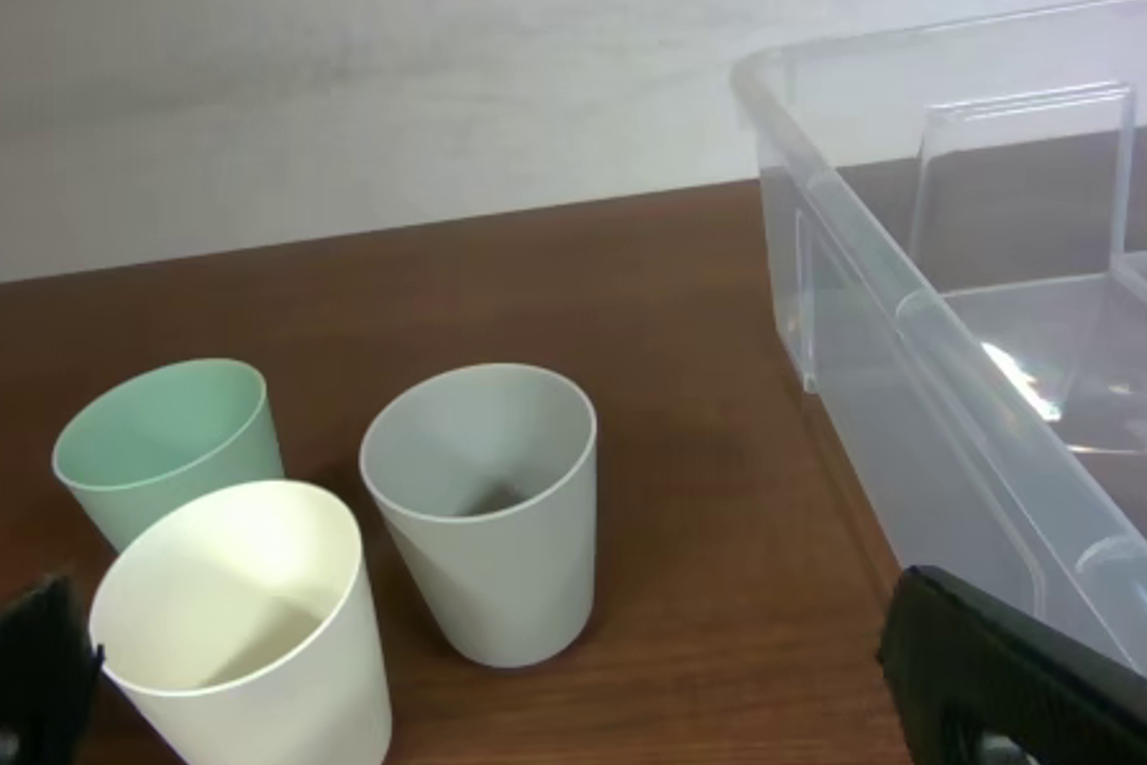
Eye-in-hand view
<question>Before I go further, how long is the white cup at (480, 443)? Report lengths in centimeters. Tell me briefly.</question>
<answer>In the real world, the longest dimension of the white cup at (480, 443) is about 10cm.</answer>
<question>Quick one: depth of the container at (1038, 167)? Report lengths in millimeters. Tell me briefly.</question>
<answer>The container at (1038, 167) lies at roughly 394mm from the camera.</answer>
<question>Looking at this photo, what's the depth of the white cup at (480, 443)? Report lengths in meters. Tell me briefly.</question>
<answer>Along the camera's viewing axis, the white cup at (480, 443) is 0.31m out.</answer>
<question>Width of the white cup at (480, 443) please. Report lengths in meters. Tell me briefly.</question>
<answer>The true width of the white cup at (480, 443) is 0.06m.</answer>
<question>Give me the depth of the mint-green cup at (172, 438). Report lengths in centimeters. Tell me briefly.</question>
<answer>Along the camera's viewing axis, the mint-green cup at (172, 438) is 35cm out.</answer>
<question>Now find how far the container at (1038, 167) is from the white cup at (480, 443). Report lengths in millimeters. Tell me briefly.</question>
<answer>Going straight from the white cup at (480, 443) to the container at (1038, 167) covers 303mm.</answer>
